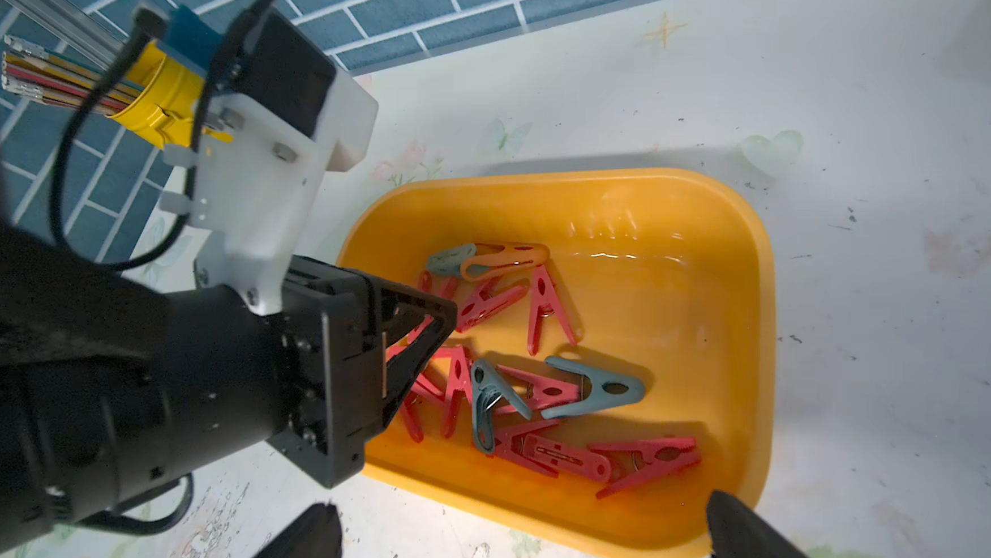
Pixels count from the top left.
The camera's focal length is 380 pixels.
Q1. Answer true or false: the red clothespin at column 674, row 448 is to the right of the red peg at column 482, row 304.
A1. true

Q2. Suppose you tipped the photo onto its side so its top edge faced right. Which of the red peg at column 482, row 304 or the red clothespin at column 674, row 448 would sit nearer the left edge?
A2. the red clothespin

